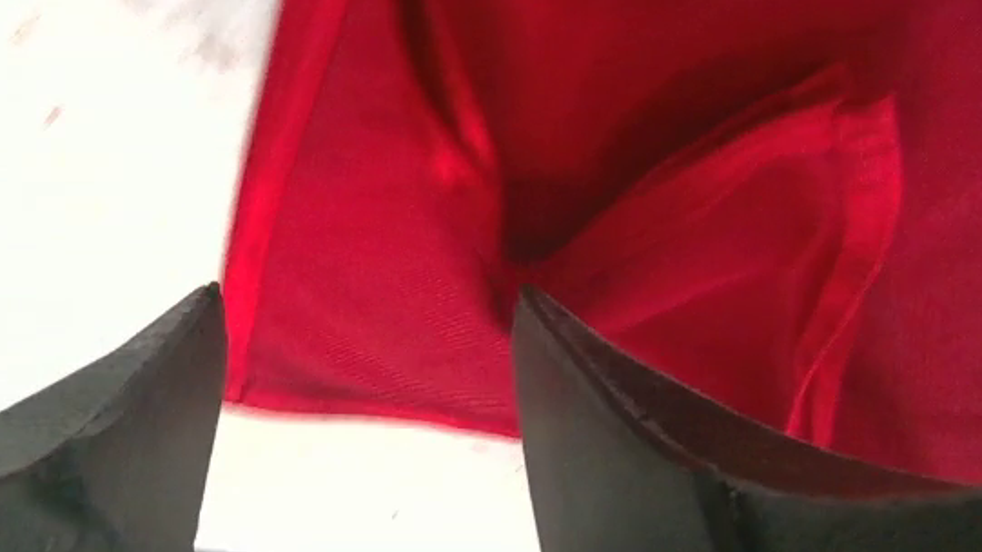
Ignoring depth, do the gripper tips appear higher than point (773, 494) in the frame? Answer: yes
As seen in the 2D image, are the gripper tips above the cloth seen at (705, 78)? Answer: no
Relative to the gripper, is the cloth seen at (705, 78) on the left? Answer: no
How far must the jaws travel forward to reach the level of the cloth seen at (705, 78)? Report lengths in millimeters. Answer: about 30 mm
